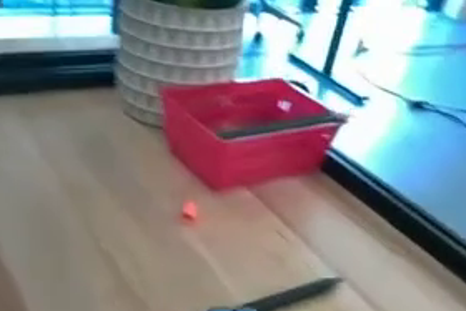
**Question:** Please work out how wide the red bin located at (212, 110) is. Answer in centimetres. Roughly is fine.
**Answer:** 16

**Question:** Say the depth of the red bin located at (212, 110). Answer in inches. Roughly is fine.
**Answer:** 21

